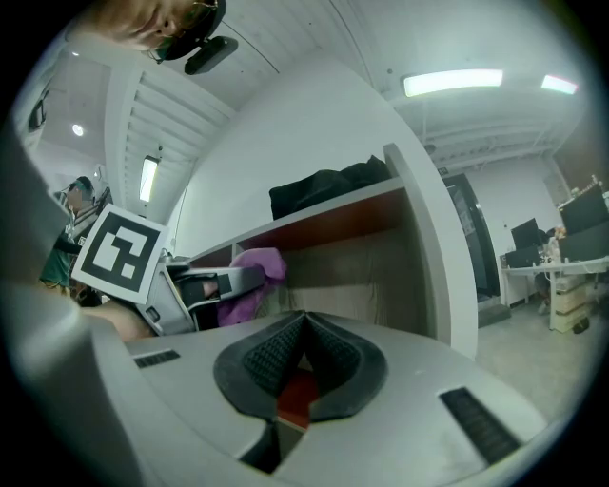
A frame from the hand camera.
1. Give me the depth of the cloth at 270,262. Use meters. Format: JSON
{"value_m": 0.191}
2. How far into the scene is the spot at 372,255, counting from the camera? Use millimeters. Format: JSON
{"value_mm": 234}
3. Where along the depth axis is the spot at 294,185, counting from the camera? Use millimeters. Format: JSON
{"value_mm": 258}
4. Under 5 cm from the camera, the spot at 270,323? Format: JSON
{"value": false}
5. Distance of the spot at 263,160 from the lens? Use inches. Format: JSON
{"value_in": 19.7}
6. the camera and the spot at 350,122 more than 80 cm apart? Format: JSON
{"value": false}
